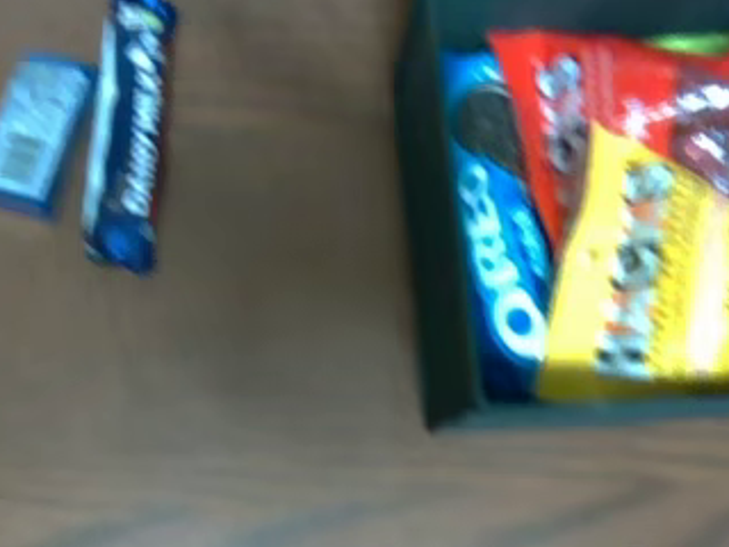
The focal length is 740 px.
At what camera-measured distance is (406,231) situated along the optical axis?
372mm

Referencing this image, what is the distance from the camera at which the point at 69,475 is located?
1.052 ft

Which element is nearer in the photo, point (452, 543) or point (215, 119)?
point (452, 543)

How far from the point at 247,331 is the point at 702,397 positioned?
0.621 ft

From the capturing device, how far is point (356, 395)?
34.6 cm

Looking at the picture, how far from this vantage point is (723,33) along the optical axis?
38.3cm

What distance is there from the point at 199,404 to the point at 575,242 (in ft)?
0.583

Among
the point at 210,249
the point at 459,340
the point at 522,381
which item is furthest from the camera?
the point at 210,249

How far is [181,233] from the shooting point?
36.1 cm

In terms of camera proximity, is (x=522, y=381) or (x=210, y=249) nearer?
(x=522, y=381)

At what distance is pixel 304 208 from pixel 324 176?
20 millimetres

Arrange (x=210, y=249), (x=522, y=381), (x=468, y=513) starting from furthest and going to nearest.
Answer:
(x=210, y=249)
(x=468, y=513)
(x=522, y=381)

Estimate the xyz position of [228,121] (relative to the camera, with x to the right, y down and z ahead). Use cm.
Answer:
(-7.0, -7.8, 38.1)

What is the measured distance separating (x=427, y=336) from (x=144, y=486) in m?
0.146

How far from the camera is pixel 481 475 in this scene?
1.120 feet

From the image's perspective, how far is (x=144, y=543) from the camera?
0.316 m

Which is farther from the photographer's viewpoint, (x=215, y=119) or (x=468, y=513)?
(x=215, y=119)

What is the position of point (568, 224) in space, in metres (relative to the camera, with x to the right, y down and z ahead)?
(0.082, -0.019, 0.323)

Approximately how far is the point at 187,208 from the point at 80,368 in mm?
95

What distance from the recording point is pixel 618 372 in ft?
1.007

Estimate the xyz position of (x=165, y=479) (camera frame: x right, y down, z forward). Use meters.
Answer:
(-0.091, 0.094, 0.325)

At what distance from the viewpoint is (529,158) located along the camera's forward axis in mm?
335

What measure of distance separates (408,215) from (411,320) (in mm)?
51
